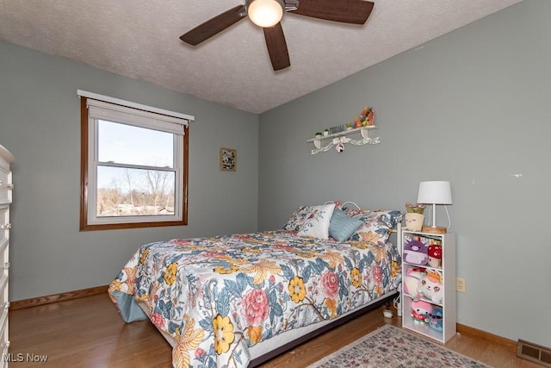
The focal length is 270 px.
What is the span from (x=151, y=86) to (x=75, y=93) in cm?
85

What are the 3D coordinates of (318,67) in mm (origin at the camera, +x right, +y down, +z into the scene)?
(480, -1309, 3072)

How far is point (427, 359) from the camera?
6.01ft

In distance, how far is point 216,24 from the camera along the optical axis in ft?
5.94

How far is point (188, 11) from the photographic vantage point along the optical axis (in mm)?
2164

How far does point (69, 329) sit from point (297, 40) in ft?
10.5

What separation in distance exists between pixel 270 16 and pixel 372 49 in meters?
1.49

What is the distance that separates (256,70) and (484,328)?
3231 mm

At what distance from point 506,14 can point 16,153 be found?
4521mm

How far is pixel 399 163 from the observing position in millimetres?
2762

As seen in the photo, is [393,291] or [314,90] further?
[314,90]

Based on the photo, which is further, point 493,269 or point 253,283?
point 493,269

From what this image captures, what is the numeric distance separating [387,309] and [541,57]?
2326mm

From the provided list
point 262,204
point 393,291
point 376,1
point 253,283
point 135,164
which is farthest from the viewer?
point 262,204

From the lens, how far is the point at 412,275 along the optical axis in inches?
91.3

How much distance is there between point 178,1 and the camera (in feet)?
6.74

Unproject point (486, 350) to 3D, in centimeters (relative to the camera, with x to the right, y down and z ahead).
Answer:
(154, 121, 198)

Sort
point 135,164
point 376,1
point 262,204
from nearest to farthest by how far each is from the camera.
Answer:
point 376,1 < point 135,164 < point 262,204

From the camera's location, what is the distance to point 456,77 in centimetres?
238

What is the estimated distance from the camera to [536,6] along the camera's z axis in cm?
199

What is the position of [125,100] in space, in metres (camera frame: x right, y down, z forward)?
(-1.83, -1.01, 3.31)

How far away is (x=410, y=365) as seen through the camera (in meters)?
1.77
